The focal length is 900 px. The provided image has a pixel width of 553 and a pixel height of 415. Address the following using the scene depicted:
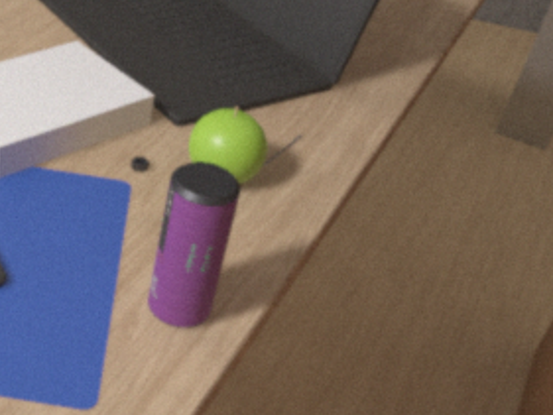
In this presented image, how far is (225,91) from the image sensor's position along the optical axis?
102.5 centimetres

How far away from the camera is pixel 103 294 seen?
737 millimetres

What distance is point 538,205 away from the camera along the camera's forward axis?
2.39 m

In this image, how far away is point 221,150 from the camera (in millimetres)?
854

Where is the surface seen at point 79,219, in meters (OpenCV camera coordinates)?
(-0.179, 0.011, 0.806)

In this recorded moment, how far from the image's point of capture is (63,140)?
86.7 centimetres

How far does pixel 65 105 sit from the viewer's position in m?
0.88

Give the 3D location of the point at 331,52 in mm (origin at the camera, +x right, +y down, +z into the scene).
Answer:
(63, -185, 1093)

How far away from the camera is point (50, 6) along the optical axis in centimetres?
111.6

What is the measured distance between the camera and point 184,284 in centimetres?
69.6

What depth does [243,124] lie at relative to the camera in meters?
0.86

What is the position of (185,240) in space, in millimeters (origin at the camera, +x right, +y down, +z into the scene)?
(-68, 25, 671)
